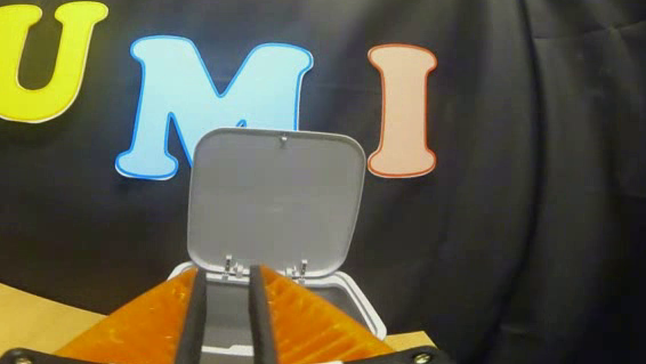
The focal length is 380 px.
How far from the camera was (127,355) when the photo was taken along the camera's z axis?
0.249ft

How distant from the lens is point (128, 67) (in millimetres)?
602

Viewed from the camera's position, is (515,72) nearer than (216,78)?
No

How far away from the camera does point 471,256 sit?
81.9 centimetres

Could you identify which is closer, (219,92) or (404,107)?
(219,92)

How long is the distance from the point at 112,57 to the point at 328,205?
0.540 meters

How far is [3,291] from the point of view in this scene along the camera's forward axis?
1.783 ft

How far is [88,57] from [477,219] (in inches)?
37.38

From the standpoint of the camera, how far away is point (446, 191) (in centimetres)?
79.6

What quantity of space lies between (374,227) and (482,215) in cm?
27.7

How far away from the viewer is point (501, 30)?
0.782 meters

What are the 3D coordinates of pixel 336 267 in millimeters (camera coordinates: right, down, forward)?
(21, 125, 460)

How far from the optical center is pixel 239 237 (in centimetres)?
41.6

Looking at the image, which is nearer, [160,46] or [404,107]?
[160,46]

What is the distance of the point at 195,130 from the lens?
0.635 metres

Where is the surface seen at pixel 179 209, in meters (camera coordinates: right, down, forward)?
(-0.267, 0.066, 0.656)

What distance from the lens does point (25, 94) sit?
21.11 inches

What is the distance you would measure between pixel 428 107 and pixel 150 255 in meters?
0.676

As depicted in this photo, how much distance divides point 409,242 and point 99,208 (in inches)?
25.41

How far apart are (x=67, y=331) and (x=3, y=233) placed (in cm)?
28.3

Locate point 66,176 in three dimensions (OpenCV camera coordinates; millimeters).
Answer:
(-494, 9, 588)
